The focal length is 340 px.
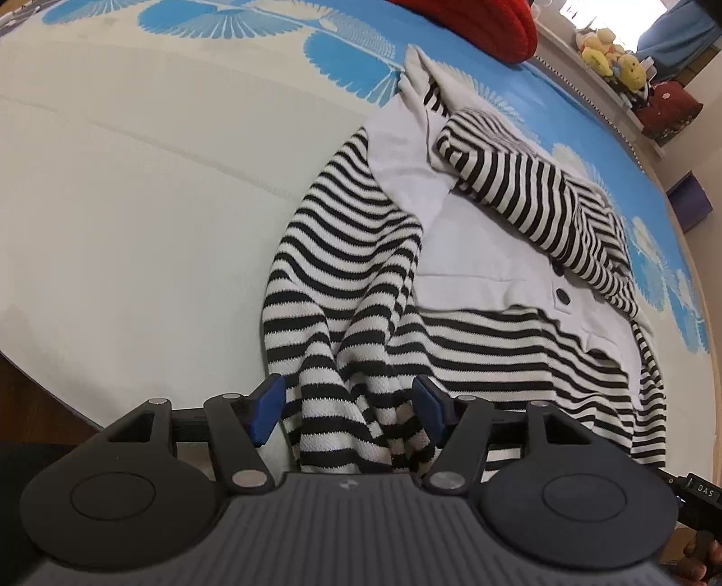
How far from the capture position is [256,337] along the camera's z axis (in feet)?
0.646

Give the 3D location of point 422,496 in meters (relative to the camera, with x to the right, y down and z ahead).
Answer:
(0.013, 0.037, 0.055)

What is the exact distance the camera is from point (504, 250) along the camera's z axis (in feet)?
0.956

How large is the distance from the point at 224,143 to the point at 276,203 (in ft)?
0.259

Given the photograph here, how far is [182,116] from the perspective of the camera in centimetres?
24.1

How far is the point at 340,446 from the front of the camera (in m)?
0.150

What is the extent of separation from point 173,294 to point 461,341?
0.200 m

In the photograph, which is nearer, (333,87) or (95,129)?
(95,129)

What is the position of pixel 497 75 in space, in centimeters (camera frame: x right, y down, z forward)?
(33.5, -52.2, 59.5)

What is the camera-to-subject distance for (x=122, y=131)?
0.214 m

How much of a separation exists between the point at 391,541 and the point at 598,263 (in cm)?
41.0

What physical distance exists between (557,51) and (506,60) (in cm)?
58.5

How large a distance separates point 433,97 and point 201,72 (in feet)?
0.919

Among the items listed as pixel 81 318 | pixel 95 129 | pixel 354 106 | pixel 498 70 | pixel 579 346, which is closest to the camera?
pixel 81 318

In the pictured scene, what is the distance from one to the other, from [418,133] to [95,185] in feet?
1.003

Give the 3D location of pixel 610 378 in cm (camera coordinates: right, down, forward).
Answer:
(28.5, 8.7, 28.3)

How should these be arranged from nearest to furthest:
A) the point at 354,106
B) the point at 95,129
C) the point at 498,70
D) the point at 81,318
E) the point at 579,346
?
the point at 81,318
the point at 95,129
the point at 579,346
the point at 354,106
the point at 498,70

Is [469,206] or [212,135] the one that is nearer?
[212,135]

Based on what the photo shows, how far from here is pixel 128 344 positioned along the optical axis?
0.544 feet

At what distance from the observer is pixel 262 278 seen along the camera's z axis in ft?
0.697

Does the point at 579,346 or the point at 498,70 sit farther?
the point at 498,70

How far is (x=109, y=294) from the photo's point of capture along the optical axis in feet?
0.561

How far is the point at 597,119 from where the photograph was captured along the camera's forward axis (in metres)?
0.883
